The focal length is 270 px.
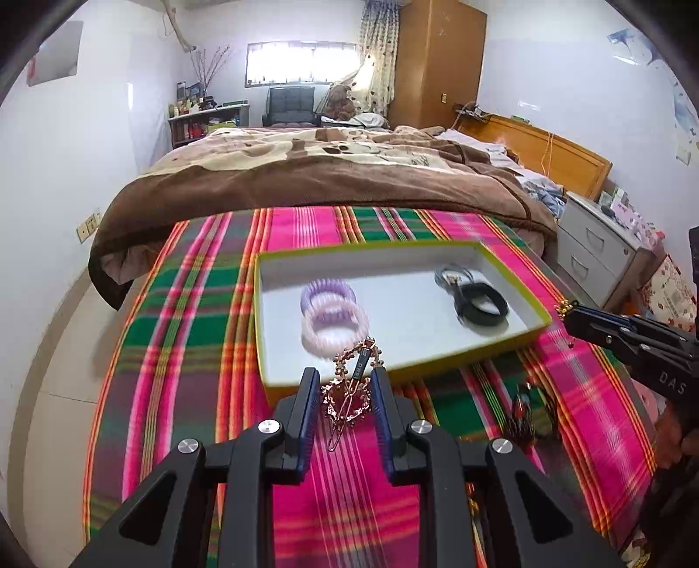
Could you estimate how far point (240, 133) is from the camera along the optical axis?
125.4 cm

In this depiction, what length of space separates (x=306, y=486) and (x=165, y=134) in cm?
277.4

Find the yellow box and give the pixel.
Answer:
(537,326)

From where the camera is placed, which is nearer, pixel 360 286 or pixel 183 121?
pixel 360 286

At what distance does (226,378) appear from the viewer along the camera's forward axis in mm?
188

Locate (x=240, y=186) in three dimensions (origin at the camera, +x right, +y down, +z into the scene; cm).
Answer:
(-28.5, -32.0, 62.9)

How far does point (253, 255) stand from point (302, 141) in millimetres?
931

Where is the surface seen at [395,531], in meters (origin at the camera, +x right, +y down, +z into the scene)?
(0.030, 0.138, 0.119)

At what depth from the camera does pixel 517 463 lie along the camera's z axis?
53mm

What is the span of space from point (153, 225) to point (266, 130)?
1.319 m

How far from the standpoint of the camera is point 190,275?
271mm

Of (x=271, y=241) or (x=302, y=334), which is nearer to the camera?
(x=302, y=334)

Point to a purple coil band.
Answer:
(327, 287)

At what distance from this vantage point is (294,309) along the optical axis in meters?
0.247

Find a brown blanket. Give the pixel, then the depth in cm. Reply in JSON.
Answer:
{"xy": [306, 175], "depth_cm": 71.5}

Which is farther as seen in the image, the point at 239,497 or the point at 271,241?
the point at 271,241

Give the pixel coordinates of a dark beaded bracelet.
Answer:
(526,417)

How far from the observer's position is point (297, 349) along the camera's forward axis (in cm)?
21.4

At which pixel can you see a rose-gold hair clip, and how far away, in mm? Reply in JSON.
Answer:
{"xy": [351, 389], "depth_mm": 134}

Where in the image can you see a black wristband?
[480, 308]

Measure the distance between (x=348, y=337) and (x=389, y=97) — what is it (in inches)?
116.53

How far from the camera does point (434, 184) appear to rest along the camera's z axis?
30.97 inches

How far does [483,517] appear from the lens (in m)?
0.049
